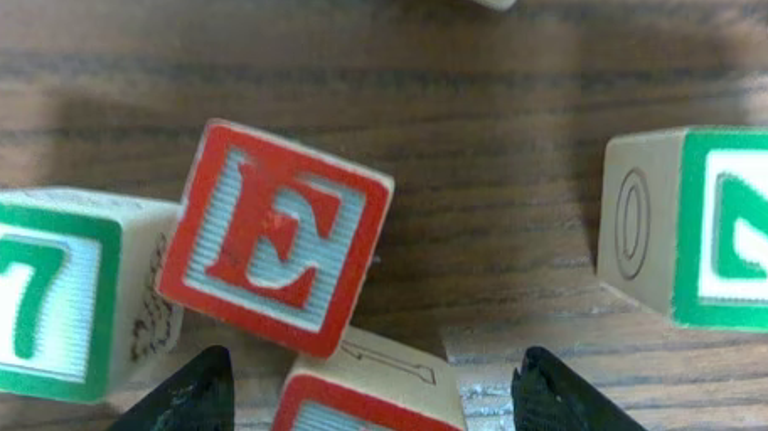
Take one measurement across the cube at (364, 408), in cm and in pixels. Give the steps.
Physical span: about 2.9 cm
Endpoints: (278, 408), (462, 408)
Apparent span = 462 - 278 = 184 px
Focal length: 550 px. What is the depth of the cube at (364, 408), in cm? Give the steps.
Distance from the camera = focal length * physical span / apparent span = 550 * 2.9 / 184 = 8.7 cm
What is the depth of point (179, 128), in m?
0.114
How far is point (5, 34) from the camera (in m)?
0.115
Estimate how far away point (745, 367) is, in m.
0.110
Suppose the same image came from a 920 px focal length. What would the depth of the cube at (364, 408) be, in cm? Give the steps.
Distance from the camera = focal length * physical span / apparent span = 920 * 2.9 / 184 = 14.5 cm
